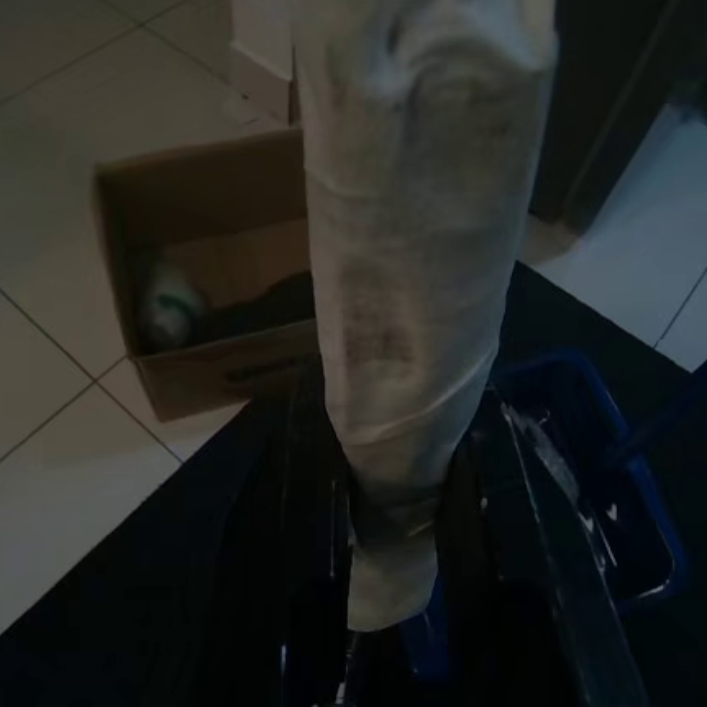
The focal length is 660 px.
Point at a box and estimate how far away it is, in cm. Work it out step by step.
Position in the image: (223, 205)
Opposite edges: (194, 147), (237, 401)
Apparent size = sqrt((237 - 194)^2 + (401 - 147)^2) = 258 px
Actual size: about 31.5 cm
Distance from the camera = focal length * actual size / apparent size = 660 * 31.5 / 258 = 80.6 cm
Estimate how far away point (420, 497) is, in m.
0.080
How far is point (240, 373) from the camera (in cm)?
75.3
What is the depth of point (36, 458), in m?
0.775
